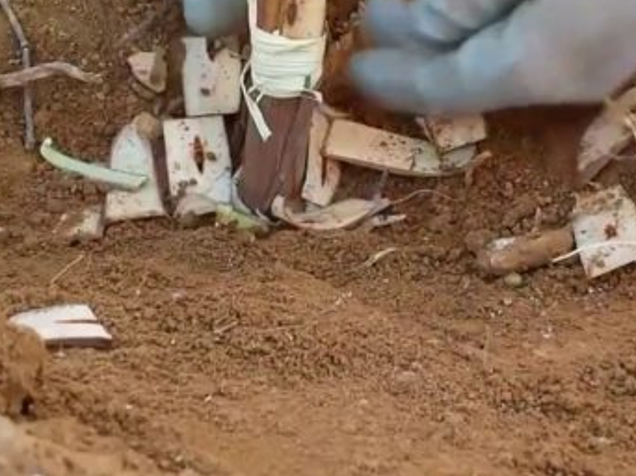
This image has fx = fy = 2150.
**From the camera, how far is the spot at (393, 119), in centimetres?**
92.1 centimetres

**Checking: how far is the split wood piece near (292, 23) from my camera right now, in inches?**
32.8 inches

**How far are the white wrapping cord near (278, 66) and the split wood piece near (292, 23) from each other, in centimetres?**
1.8 centimetres

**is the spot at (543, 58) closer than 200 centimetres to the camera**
Yep

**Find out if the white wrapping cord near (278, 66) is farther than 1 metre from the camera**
Nope

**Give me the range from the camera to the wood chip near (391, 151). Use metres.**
0.902 metres

